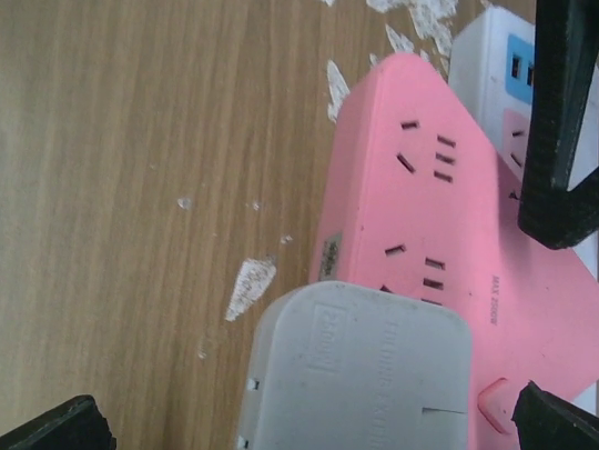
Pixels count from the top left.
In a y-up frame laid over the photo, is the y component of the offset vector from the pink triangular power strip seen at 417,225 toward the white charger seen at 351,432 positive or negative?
negative
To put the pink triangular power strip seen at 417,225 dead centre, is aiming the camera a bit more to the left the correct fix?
no
